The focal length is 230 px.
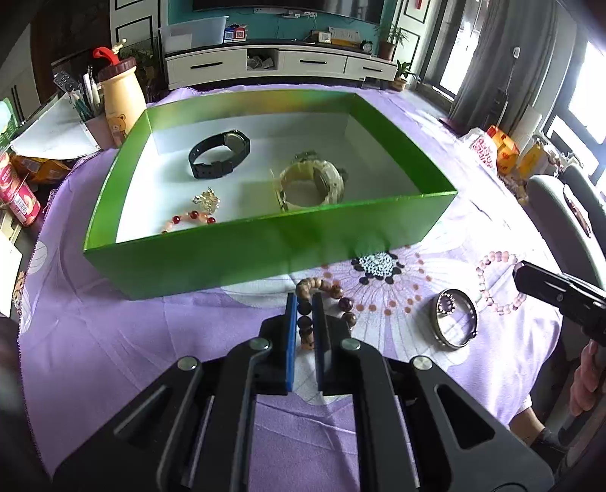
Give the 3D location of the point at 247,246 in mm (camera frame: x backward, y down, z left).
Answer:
(-135, 4, 33)

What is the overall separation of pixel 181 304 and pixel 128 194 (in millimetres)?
113

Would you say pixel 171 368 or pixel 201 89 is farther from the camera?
pixel 201 89

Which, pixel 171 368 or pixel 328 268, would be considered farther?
pixel 328 268

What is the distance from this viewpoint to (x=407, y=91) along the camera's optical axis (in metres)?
2.18

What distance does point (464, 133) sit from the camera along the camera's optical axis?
1661 millimetres

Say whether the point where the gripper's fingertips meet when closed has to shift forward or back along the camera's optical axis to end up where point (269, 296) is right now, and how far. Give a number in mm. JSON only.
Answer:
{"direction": "forward", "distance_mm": 40}

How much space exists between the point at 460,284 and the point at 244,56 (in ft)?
6.11

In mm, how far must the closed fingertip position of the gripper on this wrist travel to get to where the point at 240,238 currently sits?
50

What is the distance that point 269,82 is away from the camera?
155.3cm

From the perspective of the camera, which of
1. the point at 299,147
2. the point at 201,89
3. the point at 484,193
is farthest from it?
the point at 201,89

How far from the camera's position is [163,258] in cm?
11.8

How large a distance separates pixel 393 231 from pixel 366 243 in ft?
0.08

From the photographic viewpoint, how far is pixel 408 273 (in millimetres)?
197

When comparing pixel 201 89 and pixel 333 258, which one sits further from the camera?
pixel 201 89

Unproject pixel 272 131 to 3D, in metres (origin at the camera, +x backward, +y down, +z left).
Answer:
(-0.286, -0.145, 0.041)

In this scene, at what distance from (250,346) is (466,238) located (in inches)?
10.80

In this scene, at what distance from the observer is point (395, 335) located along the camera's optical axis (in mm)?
164

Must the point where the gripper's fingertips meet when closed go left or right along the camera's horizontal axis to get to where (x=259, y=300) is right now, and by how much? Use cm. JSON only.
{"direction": "left", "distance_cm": 3.2}

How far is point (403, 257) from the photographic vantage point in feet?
0.68

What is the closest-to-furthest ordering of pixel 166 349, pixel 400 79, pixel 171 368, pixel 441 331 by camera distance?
1. pixel 171 368
2. pixel 166 349
3. pixel 441 331
4. pixel 400 79

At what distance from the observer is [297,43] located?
132.6 cm

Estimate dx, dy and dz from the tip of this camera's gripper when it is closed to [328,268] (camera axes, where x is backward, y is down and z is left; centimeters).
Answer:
(-6.0, -1.1, -2.2)

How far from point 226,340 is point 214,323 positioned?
1.5 cm

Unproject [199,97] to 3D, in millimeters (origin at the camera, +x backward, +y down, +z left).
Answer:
(-214, -165, 121)

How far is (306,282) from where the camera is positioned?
0.17 meters

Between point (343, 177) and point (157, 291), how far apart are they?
21.4 cm
